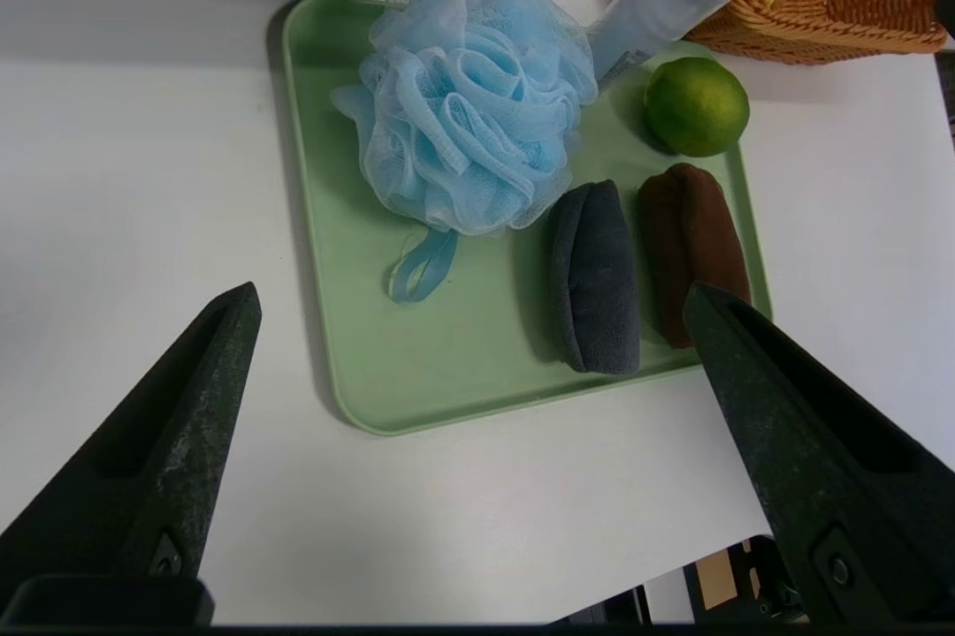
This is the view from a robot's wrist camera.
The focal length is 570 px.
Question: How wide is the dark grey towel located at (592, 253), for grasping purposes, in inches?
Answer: I'd put it at 2.0 inches.

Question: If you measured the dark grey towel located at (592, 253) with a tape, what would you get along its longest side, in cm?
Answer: Around 12.0 centimetres, longest side.

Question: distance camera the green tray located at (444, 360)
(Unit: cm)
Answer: Looks like 35.5 centimetres.

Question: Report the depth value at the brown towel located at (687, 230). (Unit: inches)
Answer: Maybe 15.5 inches.

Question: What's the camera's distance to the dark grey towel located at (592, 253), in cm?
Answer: Its depth is about 35.3 centimetres.

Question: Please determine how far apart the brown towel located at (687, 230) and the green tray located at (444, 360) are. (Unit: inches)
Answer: I get 7.7 inches.

